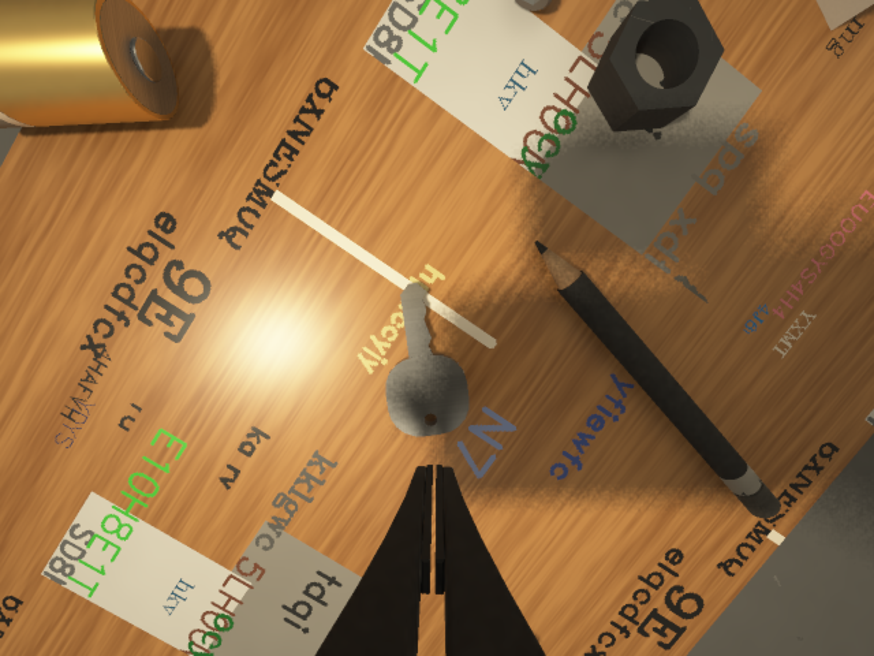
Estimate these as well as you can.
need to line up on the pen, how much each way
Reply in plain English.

Shift it 6.7 cm to the right and 2.3 cm up.

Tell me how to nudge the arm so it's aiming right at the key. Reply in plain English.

Shift it 0.3 cm to the left and 2.5 cm up.

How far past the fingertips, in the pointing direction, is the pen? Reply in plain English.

Estimated 0.9 cm.

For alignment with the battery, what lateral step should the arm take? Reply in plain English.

Something like 7.8 cm to the left.

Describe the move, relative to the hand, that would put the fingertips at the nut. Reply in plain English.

Approximately 6.6 cm to the right, 11.6 cm up and 1.3 cm forward.

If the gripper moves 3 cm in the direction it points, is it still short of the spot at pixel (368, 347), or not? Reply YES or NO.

NO

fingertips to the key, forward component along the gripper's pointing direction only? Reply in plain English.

1.3 cm along the approach axis.

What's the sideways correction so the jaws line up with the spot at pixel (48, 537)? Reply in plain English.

Looks like 12.7 cm to the left.

